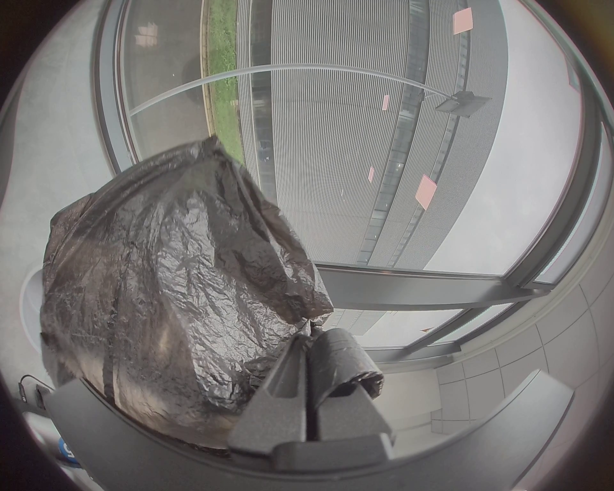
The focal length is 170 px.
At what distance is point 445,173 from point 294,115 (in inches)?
23.60

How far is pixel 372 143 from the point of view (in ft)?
1.377

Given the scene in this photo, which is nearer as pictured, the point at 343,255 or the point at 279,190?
the point at 279,190

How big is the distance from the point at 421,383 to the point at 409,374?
287mm

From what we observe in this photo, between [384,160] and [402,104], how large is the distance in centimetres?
19.2

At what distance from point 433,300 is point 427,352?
1.783m

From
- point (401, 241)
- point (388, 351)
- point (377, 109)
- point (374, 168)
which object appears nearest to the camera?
point (377, 109)

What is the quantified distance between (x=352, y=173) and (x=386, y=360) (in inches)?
80.05

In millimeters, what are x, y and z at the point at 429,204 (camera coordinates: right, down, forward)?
(491, -168, 567)

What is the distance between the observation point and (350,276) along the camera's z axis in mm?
663

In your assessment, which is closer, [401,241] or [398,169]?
[398,169]

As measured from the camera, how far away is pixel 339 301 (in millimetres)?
595

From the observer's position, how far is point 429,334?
1.234 metres

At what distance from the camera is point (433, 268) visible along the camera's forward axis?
685mm

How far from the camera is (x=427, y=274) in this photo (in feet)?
2.230

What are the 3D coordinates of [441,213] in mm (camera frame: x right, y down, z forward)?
(557, -140, 572)

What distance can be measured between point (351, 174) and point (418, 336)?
1.648 m

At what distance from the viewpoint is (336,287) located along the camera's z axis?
63.0 centimetres

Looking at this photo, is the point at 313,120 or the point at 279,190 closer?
the point at 313,120

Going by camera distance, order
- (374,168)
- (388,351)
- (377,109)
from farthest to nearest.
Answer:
1. (388,351)
2. (374,168)
3. (377,109)

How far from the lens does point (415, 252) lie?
670mm

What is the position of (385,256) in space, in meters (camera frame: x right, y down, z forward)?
(0.339, 0.042, 0.686)

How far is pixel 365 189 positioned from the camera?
50.4cm
